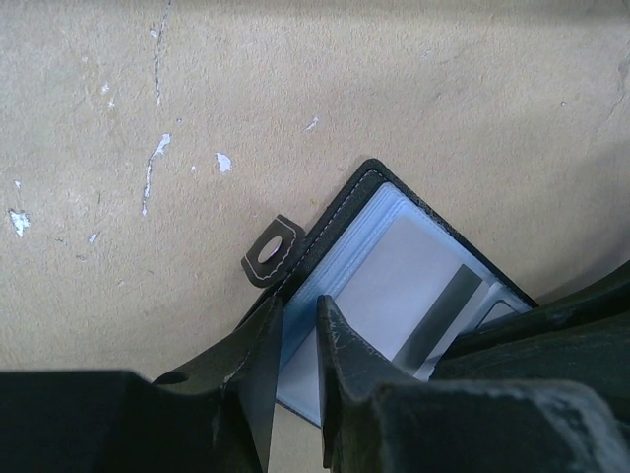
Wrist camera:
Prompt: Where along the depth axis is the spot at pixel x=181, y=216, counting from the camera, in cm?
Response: roughly 14 centimeters

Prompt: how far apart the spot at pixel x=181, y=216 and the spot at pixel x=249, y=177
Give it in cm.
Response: roughly 3 centimeters

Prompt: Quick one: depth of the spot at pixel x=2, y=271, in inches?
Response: roughly 5 inches

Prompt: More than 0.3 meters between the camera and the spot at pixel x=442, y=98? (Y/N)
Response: N

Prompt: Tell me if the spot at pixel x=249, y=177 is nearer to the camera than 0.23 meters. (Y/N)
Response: Y

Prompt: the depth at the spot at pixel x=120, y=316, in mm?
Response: roughly 142 millimeters

